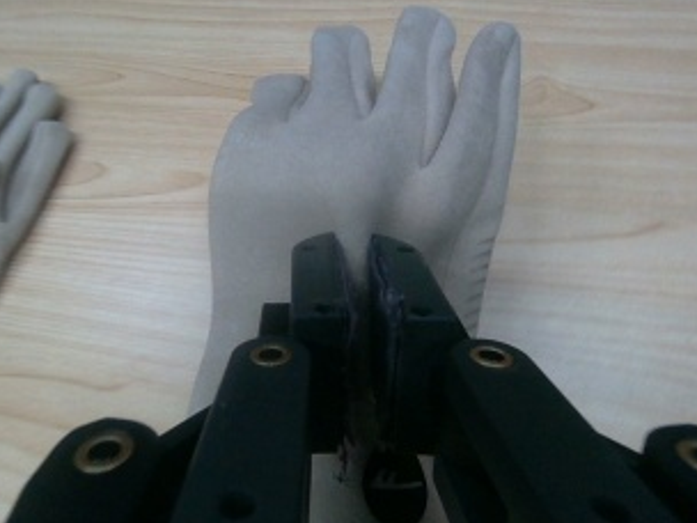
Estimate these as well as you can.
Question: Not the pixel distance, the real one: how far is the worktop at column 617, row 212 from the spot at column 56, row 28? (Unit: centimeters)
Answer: Somewhere around 31.0 centimeters.

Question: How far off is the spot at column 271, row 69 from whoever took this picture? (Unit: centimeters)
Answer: Roughly 24.9 centimeters from the viewpoint.

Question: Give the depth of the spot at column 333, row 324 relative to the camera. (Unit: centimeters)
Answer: It's roughly 7.8 centimeters from the lens.

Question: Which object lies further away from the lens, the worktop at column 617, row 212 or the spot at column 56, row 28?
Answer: The spot at column 56, row 28 is further.

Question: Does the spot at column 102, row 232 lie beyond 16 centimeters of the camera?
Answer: Yep

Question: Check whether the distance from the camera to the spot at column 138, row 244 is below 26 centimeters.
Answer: Yep

